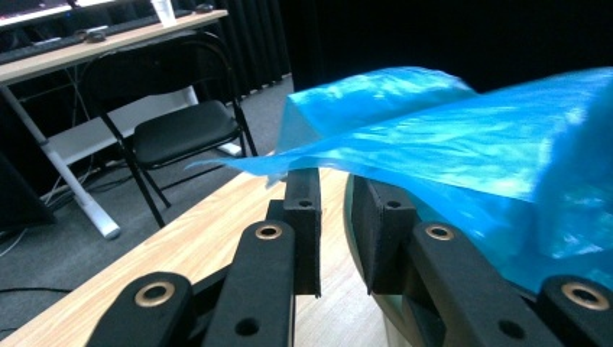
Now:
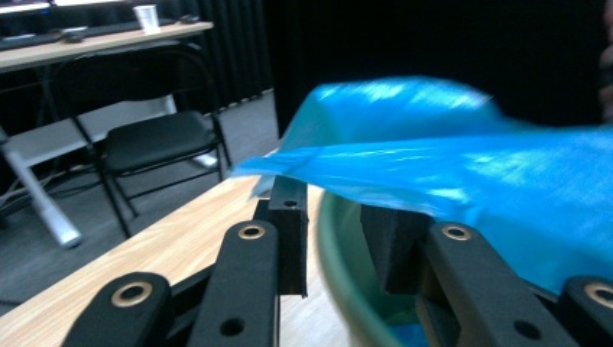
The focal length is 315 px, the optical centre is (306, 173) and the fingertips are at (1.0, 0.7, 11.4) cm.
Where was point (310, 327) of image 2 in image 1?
[342, 309]
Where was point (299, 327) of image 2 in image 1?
[332, 309]
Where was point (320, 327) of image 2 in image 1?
[352, 309]
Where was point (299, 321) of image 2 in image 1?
[331, 304]
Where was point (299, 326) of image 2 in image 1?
[332, 308]
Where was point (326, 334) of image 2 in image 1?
[359, 316]
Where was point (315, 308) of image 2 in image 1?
[347, 290]
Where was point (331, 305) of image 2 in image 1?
[363, 287]
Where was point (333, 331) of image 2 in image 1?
[366, 313]
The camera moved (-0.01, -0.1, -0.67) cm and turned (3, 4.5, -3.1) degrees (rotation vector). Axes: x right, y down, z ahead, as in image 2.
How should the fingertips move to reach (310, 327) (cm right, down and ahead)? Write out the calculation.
In image 1: (342, 309)
Lens distortion: small
With the camera's turn undone = (342, 309) rotated by (-3, -4.5, 3.1) degrees = (310, 329)
Shift in y = 329 - 327 = 2 px, too small to triangulate
Estimated depth ≈ 32.4 cm
Right of the camera = (x - centre x) × depth / focal length = (310 - 306) × 32.4 / 315 = 0.4 cm
Down from the camera = (y - centre y) × depth / focal length = (327 - 173) × 32.4 / 315 = 15.8 cm
From the fingertips = (right, down, depth) - fingertips = (0.4, 15.8, 32.4) - (1.0, 0.7, 11.4) = (-0.6, 15.1, 21.0) cm
Would closing now pinch that exact spot? no
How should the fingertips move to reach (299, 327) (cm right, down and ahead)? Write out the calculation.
In image 1: (332, 309)
Lens distortion: small
With the camera's turn undone = (332, 309) rotated by (-3, -4.5, 3.1) degrees = (300, 329)
Shift in y = 329 - 327 = 2 px, too small to triangulate
Estimated depth ≈ 32.4 cm
Right of the camera = (x - centre x) × depth / focal length = (299 - 306) × 32.4 / 315 = -0.7 cm
Down from the camera = (y - centre y) × depth / focal length = (327 - 173) × 32.4 / 315 = 15.8 cm
From the fingertips = (right, down, depth) - fingertips = (-0.7, 15.8, 32.4) - (1.0, 0.7, 11.4) = (-1.7, 15.1, 21.0) cm
Would closing now pinch that exact spot? no
